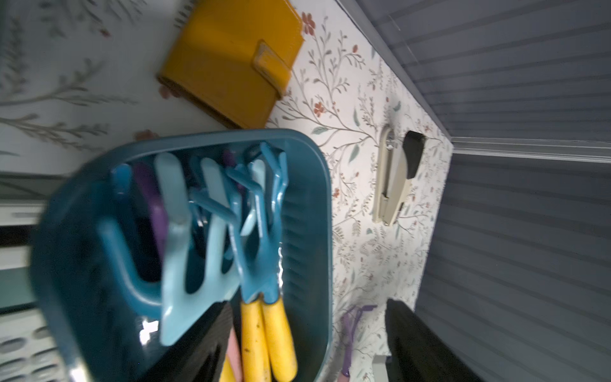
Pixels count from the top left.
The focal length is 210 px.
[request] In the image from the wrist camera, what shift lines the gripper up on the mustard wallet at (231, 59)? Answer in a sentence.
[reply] You'd go 2.0 inches left and 3.8 inches up.
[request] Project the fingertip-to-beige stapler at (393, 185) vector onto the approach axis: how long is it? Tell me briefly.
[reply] 9.7 inches along the approach axis.
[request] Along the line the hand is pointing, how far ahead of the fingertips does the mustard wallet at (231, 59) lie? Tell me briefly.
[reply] About 4.4 inches.
